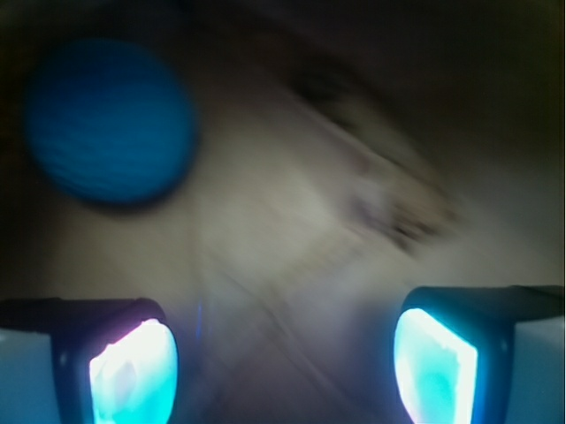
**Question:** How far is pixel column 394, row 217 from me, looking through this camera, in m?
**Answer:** Roughly 0.094 meters from the viewpoint.

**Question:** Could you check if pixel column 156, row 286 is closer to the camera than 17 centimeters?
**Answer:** Yep

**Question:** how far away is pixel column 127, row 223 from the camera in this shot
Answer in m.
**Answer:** Roughly 0.092 meters.

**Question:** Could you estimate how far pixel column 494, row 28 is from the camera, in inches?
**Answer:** Roughly 4.3 inches.

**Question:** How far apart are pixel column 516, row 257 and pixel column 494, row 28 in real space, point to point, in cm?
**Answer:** Estimated: 9.5 centimeters.

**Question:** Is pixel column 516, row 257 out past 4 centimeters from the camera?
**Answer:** Yep

